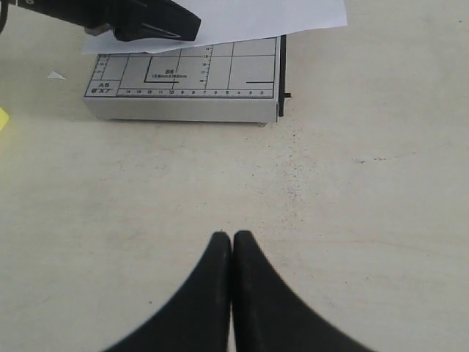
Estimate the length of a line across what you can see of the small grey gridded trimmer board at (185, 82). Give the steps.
Actual size ~ 6.8 cm
Edges: (185, 49), (185, 120)
Size in pixels = 120 - 49 = 71 px
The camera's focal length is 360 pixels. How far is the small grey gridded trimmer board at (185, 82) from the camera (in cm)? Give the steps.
Distance = focal length * actual size / size in pixels = 360 * 6.8 / 71 = 34.5 cm
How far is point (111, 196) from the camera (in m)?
0.319
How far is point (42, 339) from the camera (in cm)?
26.6
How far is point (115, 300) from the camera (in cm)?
27.4
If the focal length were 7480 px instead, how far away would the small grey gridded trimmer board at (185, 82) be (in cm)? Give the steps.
Distance = focal length * actual size / size in pixels = 7480 * 6.8 / 71 = 716.4 cm
